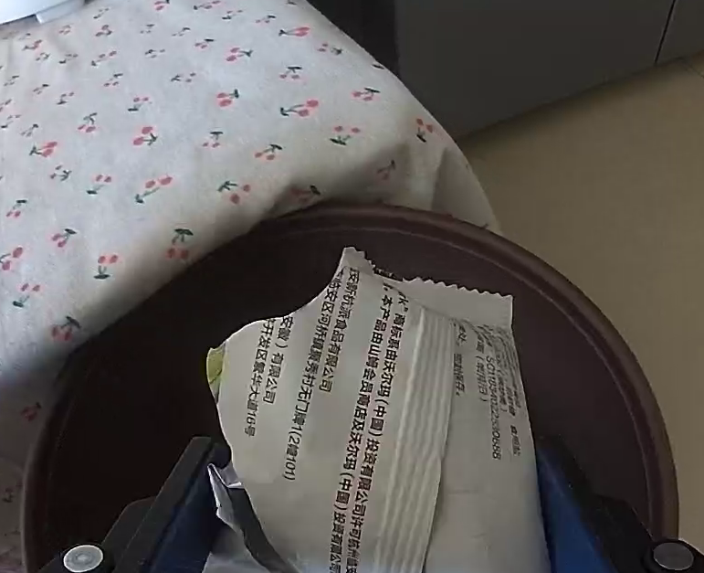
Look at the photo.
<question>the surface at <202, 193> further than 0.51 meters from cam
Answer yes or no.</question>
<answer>no</answer>
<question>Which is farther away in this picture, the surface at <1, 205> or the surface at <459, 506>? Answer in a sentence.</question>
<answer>For the surface at <1, 205> versus the surface at <459, 506>, the deeper object is the surface at <1, 205>.</answer>
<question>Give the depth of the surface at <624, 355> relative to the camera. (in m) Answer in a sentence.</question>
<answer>Relative to the camera, the surface at <624, 355> sits at a depth of 0.201 meters.</answer>
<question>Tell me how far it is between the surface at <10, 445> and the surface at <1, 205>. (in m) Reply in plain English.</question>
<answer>Straight-line distance, the surface at <10, 445> to the surface at <1, 205>: 0.119 meters.</answer>
